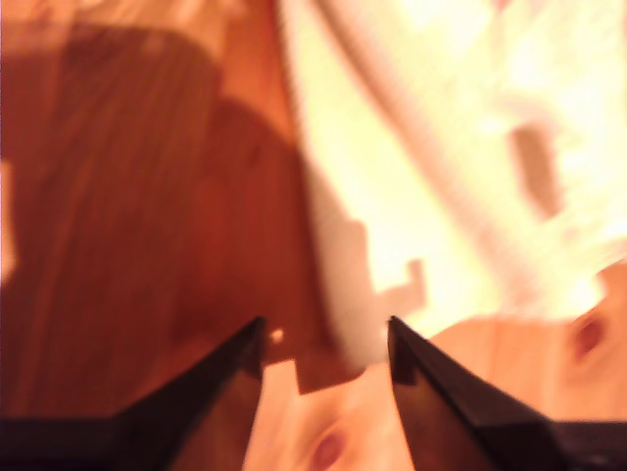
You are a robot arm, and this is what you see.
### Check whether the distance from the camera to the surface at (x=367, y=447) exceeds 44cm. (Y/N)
N

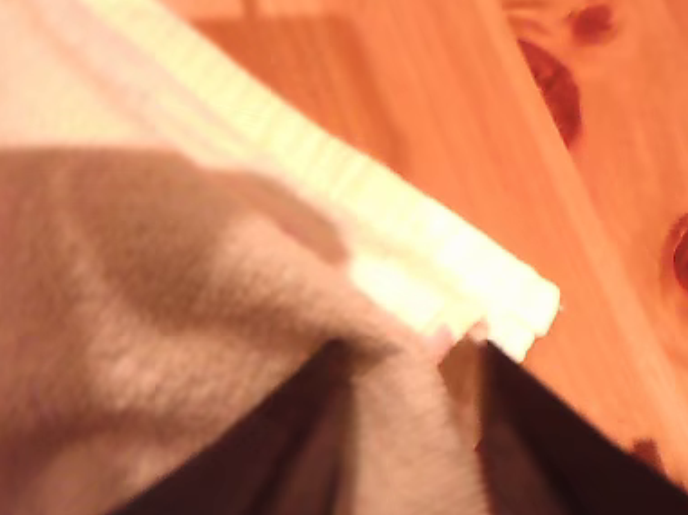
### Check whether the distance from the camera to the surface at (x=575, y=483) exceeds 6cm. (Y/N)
Y

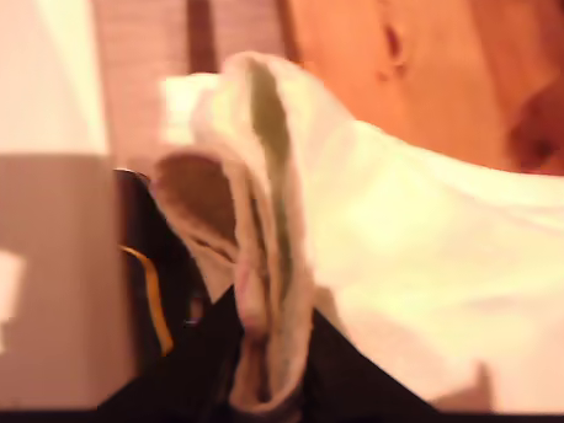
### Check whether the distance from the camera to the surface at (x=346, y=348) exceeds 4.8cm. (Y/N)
Y

